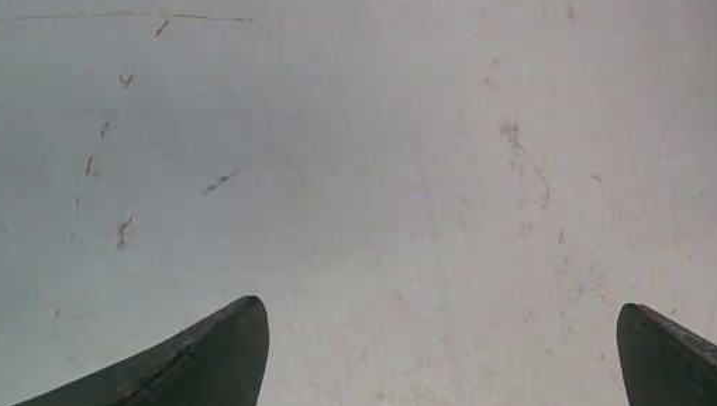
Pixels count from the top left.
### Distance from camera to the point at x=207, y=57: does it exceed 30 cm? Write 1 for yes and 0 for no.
0

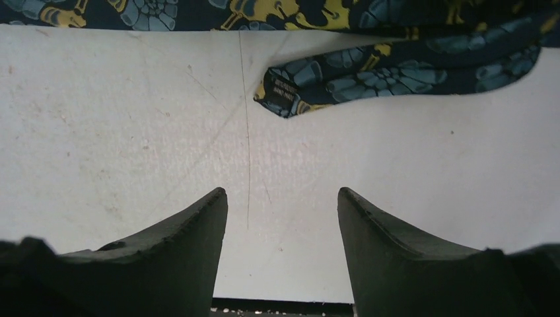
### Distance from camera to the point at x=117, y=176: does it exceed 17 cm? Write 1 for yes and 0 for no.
1

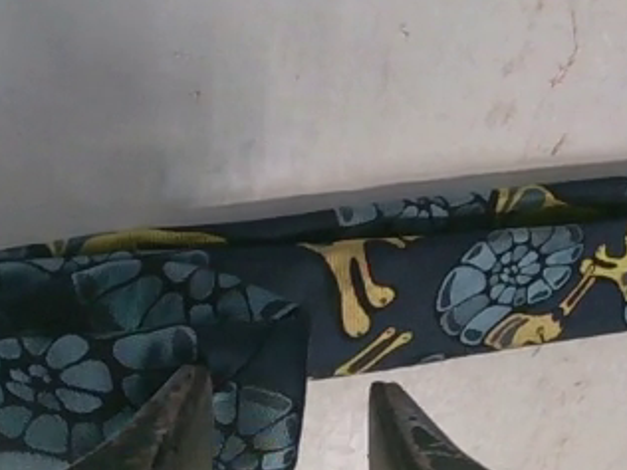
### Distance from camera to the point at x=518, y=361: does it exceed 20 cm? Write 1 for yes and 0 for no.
1

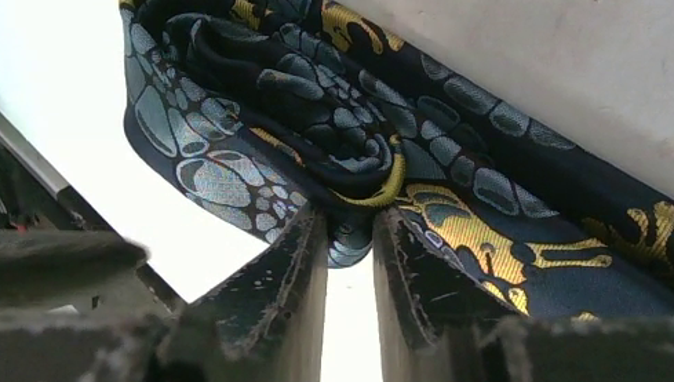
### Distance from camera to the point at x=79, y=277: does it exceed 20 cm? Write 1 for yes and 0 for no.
0

